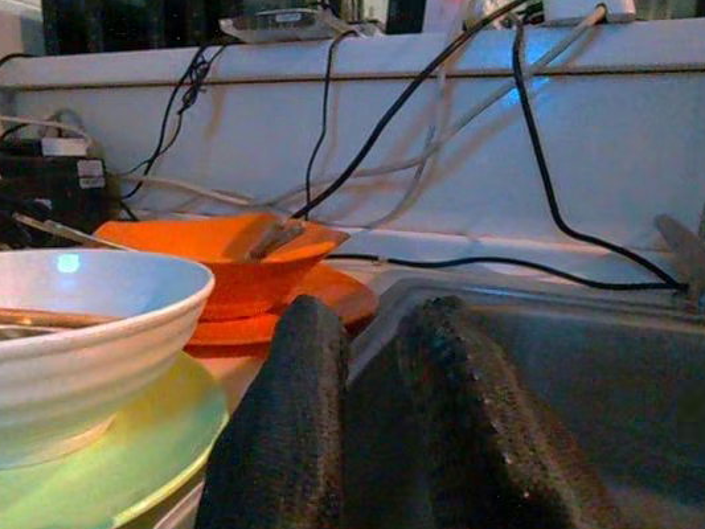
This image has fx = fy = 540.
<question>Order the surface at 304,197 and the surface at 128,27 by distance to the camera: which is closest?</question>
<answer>the surface at 304,197</answer>
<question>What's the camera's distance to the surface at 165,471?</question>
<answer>approximately 7.1 inches</answer>
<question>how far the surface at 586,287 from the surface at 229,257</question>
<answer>approximately 12.7 inches</answer>
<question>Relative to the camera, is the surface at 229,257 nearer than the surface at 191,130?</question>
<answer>yes</answer>
